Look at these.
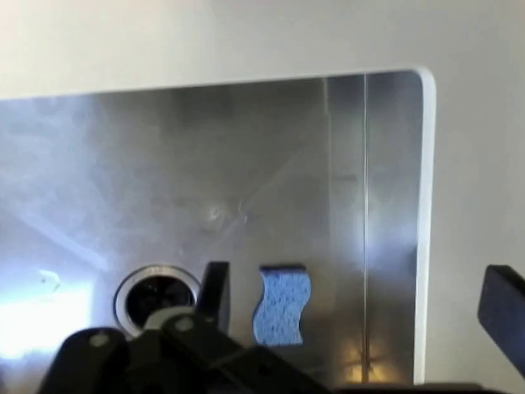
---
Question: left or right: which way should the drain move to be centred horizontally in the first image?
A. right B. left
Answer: A.

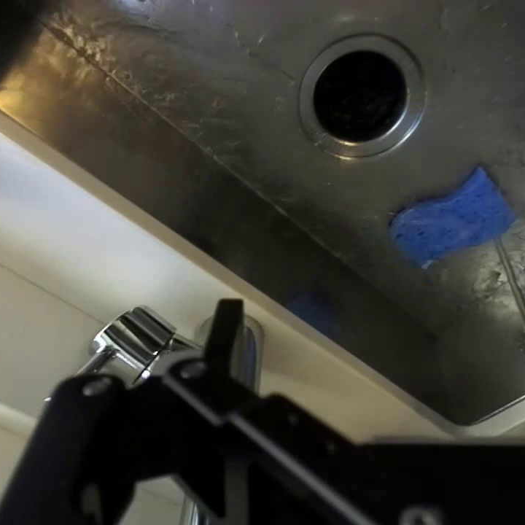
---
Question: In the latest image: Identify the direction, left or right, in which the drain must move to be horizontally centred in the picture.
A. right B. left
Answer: B.

